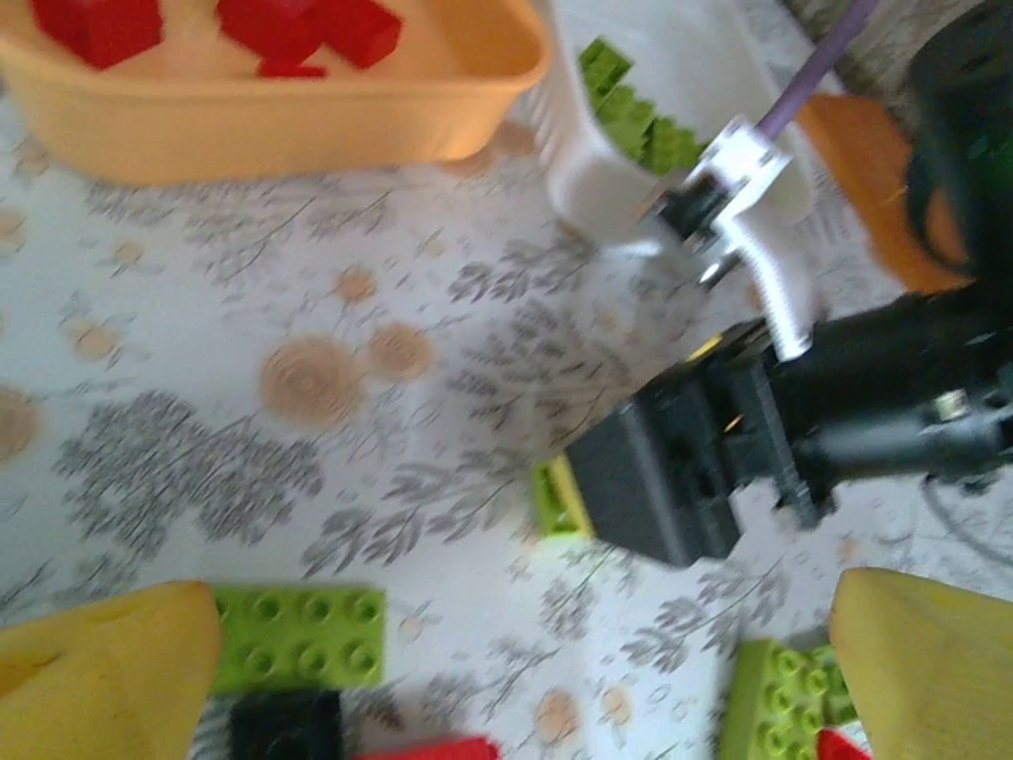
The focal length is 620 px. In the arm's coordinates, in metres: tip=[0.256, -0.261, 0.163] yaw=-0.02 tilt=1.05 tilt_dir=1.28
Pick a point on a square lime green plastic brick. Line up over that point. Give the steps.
Square lime green plastic brick: at (304, 637)
Where the gripper would land: (351, 681)
Error right in the image: about -0.017 m
Error up in the image: about 0.014 m
Image right, in the arm's axes = (cos(yaw), sin(yaw)) = (cos(-0.02), sin(-0.02)) = (1.000, -0.020)
Image up, in the arm's axes = (-sin(yaw), cos(yaw)) = (0.020, 1.000)
Move = error right * image right + error up * image up = -0.017 * (1.000, -0.020) + 0.014 * (0.020, 1.000) = (-0.017, 0.014) m
Target = tip + move = (0.256, -0.261) + (-0.017, 0.014) = (0.239, -0.247) m
Length of the move = sqrt((-0.017)^2 + 0.014^2) = 0.022 m
Already lined up (within 0.02 m)? 0.022 >= 0.02, so no
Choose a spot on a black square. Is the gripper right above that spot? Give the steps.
Black square: at (290, 724)
Where the gripper would land: (351, 681)
Error right in the image: about -0.019 m
Error up in the image: about -0.012 m
Image right, in the arm's axes = (cos(yaw), sin(yaw)) = (cos(-0.02), sin(-0.02)) = (1.000, -0.020)
Image up, in the arm's axes = (-sin(yaw), cos(yaw)) = (0.020, 1.000)
Move = error right * image right + error up * image up = -0.019 * (1.000, -0.020) + (-0.012) * (0.020, 1.000) = (-0.019, -0.012) m
Target = tip + move = (0.256, -0.261) + (-0.019, -0.012) = (0.237, -0.273) m
Length of the move = sqrt((-0.019)^2 + (-0.012)^2) = 0.022 m
Lined up (within 0.02 m)? 0.022 >= 0.02, so no
